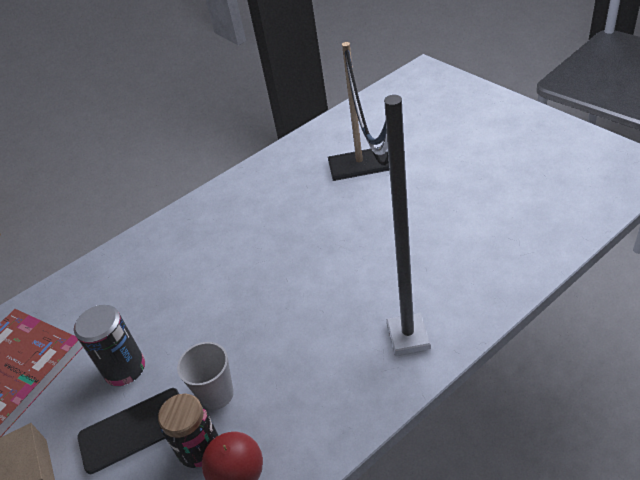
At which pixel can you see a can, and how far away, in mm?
[110, 345], 907 mm

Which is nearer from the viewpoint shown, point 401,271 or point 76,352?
point 401,271

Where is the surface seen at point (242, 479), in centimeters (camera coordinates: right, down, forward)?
(-9.5, 29.4, 78.9)

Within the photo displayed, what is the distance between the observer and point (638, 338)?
1.778m

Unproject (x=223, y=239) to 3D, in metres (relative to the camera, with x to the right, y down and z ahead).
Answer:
(-0.177, -0.001, 1.176)

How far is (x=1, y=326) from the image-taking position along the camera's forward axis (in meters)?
1.069

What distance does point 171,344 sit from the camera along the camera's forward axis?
1.019 metres

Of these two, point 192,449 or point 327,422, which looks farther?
point 327,422

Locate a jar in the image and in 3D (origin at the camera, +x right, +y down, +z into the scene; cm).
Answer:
(186, 428), at (-16.6, 23.4, 79.8)

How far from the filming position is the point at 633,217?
107.7cm

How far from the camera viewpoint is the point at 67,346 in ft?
3.343

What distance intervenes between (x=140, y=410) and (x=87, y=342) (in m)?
0.128

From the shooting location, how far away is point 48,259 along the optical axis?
7.685ft

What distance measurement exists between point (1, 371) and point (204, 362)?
339 mm

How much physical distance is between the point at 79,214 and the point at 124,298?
153.7 centimetres

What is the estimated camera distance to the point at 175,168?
2.633m

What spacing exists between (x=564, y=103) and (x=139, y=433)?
1.507 meters

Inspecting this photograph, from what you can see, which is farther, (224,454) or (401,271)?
(401,271)

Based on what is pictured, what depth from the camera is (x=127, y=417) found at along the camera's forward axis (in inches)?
36.40
